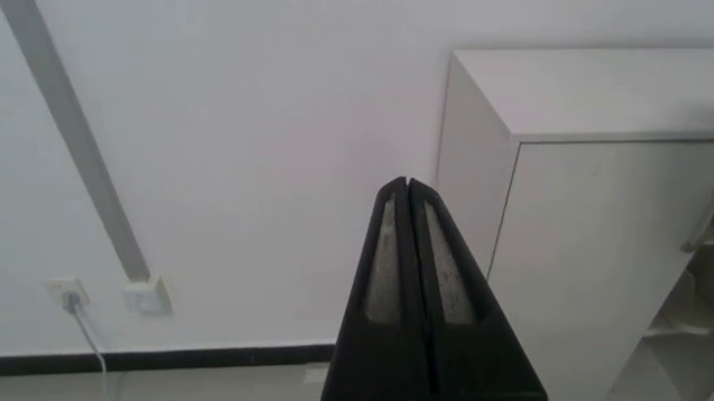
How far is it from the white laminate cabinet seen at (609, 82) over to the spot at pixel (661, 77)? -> 71 millimetres
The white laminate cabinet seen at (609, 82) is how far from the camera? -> 426 millimetres
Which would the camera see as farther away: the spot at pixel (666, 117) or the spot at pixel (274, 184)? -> The spot at pixel (274, 184)
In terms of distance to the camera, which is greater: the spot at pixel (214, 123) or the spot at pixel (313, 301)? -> The spot at pixel (313, 301)
